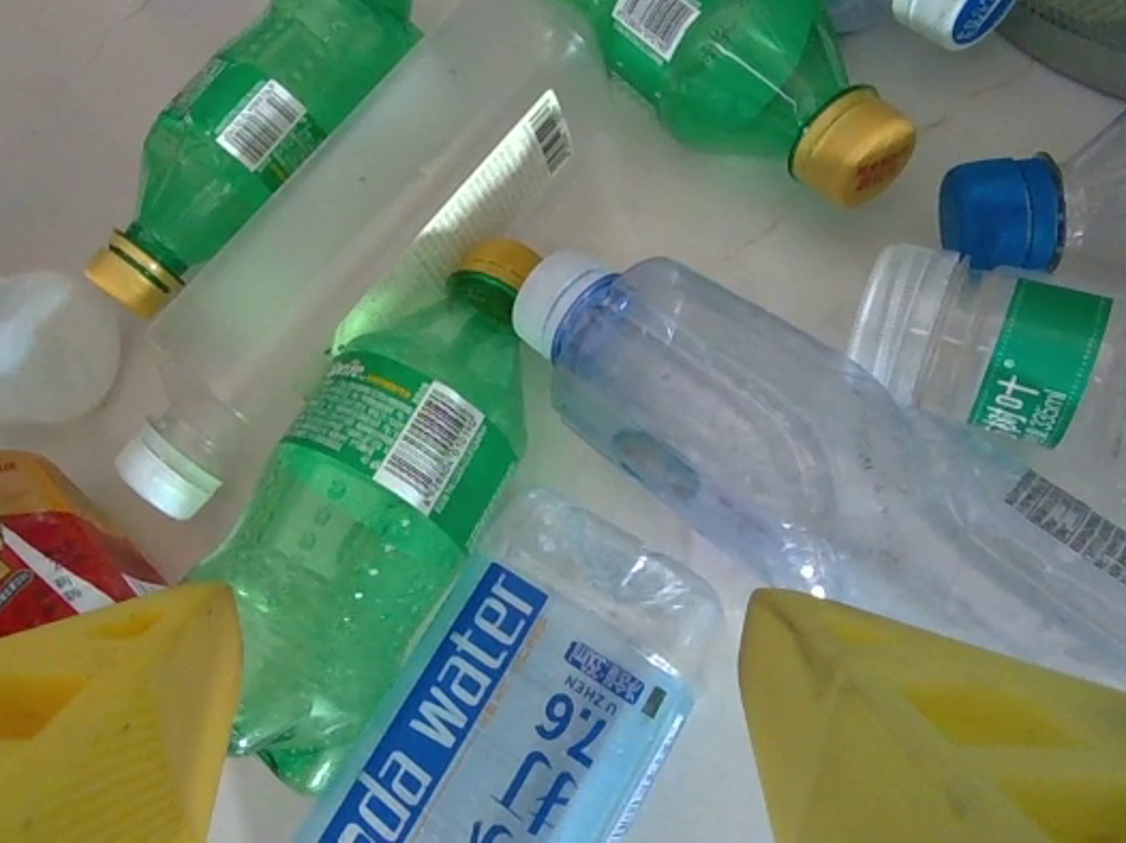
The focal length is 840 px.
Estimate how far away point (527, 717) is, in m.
0.168
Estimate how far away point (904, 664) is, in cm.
7.3
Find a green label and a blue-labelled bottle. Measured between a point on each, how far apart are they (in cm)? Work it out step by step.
Green label: pixel (1047, 345), depth ≈ 18.1 cm
Blue-labelled bottle: pixel (534, 715), depth ≈ 16.8 cm
Difference across the image ≈ 13.5 cm
Depth difference = 18.1 - 16.8 = 1.3 cm
Straight-line distance = √(difference across the image² + depth difference²) = √(13.5² + 1.3²) = 13.6 cm
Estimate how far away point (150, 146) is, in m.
0.307
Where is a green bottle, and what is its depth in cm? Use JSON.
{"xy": [720, 35], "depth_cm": 24.5}
